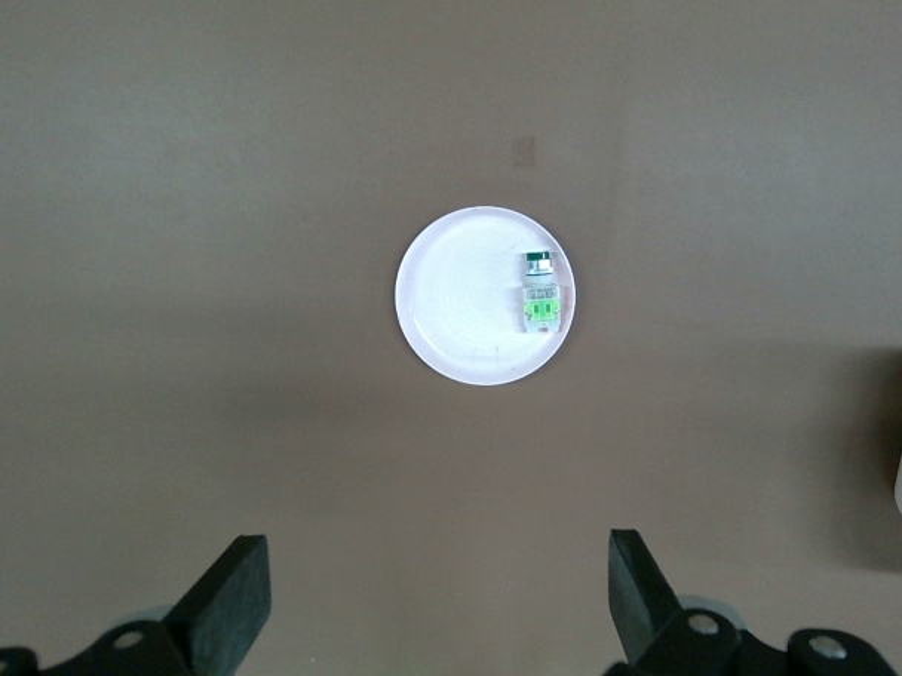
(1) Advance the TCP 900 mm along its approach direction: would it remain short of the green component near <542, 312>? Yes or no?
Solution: No.
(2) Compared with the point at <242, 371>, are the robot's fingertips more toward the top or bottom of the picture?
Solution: Bottom.
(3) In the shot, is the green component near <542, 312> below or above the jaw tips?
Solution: Above.
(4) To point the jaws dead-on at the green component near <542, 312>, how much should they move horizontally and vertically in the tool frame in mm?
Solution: 73 right and 40 up
